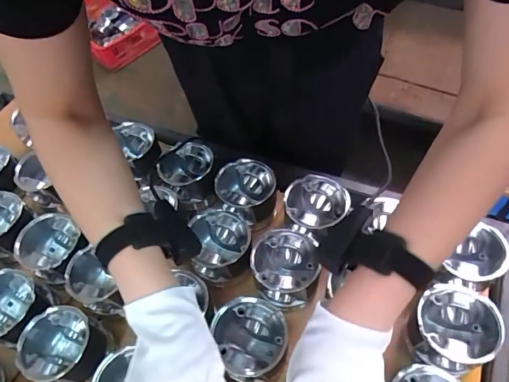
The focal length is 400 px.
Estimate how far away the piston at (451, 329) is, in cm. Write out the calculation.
Edges: (408, 328), (504, 328)
Real span ≈ 12.0 cm
Apparent span = 504 - 408 = 96 px
Depth = focal length * real span / apparent span = 400 * 12.0 / 96 = 50.0 cm
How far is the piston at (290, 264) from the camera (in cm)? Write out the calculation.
Edges: (285, 228), (285, 309)
Real span ≈ 11.5 cm
Apparent span = 309 - 228 = 81 px
Depth = focal length * real span / apparent span = 400 * 11.5 / 81 = 56.8 cm
